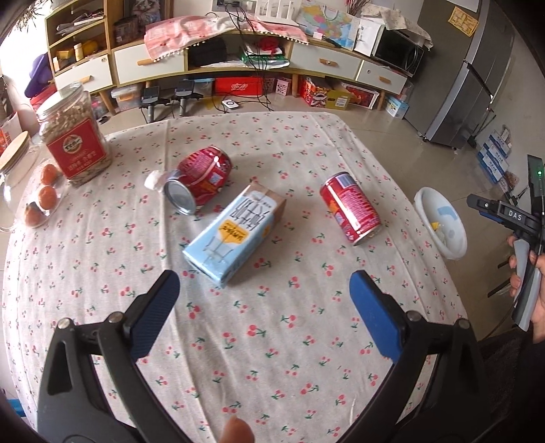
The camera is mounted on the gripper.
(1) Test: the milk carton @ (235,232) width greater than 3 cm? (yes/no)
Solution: yes
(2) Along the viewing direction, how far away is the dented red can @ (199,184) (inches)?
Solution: 9.3 in
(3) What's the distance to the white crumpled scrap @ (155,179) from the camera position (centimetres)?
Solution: 23.9 cm
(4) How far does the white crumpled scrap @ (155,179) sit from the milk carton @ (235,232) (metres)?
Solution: 0.131 m
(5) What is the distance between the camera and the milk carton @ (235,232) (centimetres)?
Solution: 20.3 cm
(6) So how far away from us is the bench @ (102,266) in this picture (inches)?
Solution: 7.4 in
